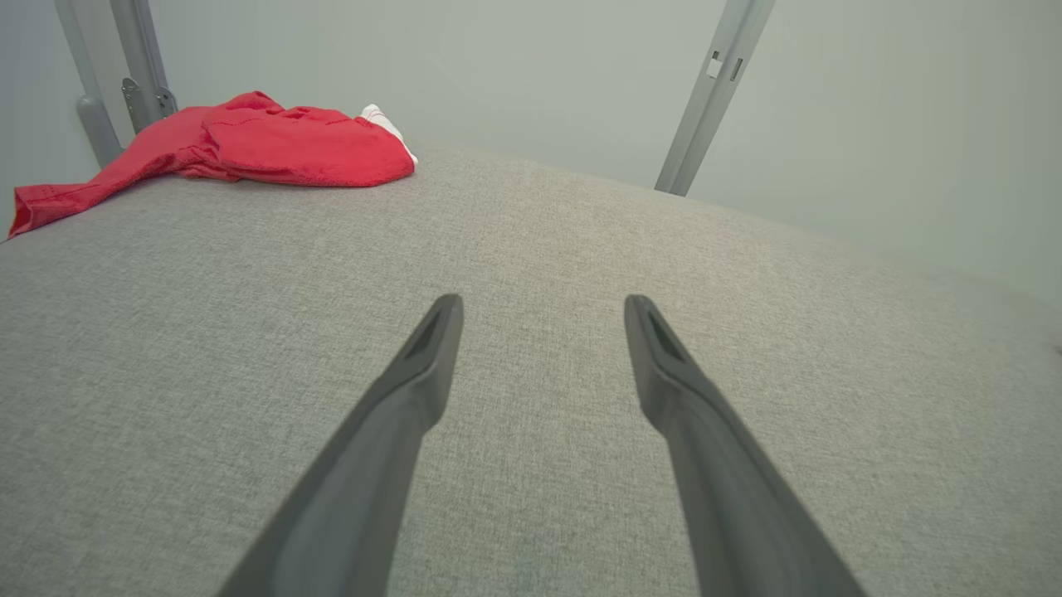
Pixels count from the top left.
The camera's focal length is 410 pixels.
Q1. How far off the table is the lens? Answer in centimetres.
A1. It's 18.0 centimetres up.

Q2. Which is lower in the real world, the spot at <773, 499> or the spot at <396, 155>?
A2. The spot at <396, 155> is lower.

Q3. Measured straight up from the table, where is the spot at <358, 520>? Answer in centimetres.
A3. It's 11.2 centimetres up.

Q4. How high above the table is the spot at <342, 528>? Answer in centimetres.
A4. It's 11.3 centimetres up.

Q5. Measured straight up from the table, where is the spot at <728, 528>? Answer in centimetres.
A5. It's 12.4 centimetres up.

